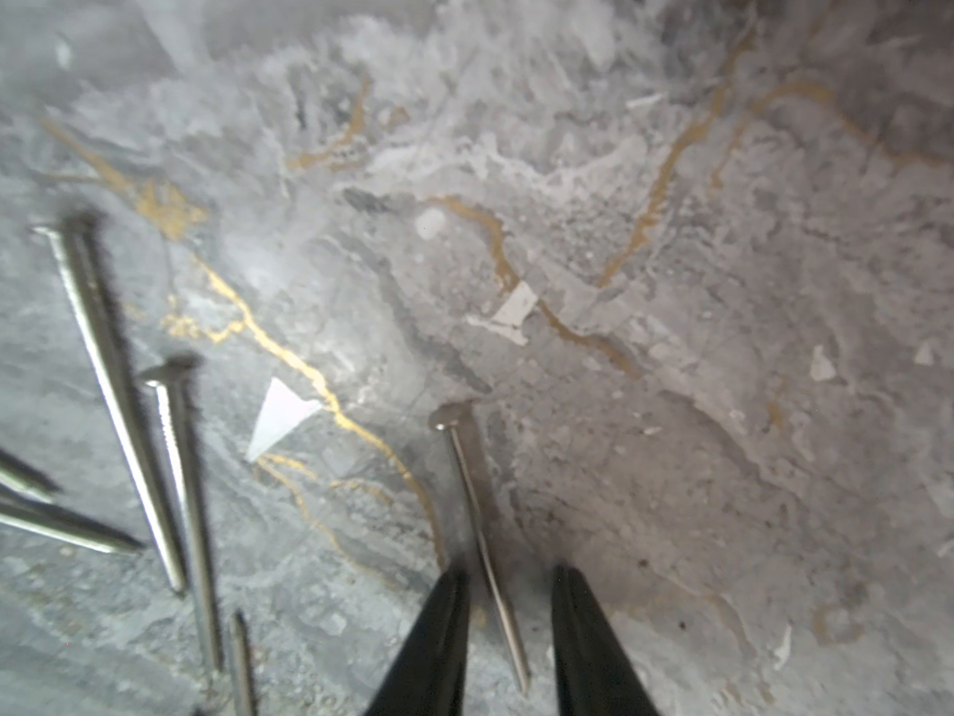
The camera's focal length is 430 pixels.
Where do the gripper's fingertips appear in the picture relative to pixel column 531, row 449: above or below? below
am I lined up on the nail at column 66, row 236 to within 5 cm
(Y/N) N
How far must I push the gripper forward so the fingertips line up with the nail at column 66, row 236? 0.3 in
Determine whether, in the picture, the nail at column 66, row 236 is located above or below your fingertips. above
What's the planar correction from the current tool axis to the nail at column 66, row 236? left by 3.0 in, up by 2.8 in
